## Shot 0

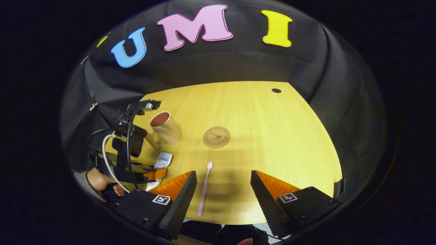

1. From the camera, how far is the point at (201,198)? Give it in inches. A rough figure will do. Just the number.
8
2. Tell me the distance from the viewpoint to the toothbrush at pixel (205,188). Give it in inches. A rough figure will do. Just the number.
9
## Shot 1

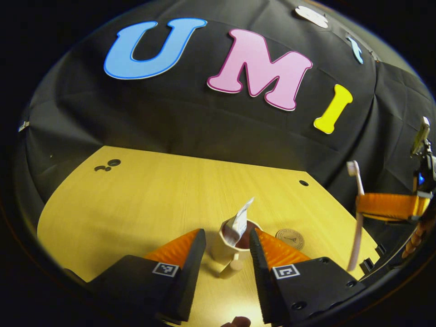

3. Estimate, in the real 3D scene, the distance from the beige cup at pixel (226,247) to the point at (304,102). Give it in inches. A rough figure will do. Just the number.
24
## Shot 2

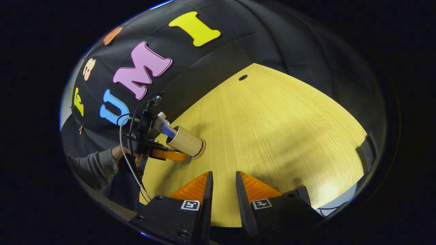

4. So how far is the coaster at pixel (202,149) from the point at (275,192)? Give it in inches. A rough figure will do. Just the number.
11
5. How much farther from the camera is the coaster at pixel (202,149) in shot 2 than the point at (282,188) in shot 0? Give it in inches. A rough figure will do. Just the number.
10
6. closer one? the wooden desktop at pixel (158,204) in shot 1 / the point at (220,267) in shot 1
point at (220,267) in shot 1
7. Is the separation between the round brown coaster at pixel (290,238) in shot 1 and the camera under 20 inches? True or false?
True.
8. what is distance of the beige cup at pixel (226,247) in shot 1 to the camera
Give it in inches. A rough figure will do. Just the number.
8
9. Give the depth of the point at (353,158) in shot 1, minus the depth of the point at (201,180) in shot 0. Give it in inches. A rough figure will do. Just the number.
15
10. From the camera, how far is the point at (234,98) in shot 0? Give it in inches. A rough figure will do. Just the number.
20
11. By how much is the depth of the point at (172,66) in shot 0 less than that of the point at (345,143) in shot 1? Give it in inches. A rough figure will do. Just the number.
3
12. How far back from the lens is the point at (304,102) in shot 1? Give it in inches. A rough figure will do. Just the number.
18
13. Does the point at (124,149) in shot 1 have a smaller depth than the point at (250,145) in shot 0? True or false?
False.
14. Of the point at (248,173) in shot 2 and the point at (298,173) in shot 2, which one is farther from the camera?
point at (248,173) in shot 2
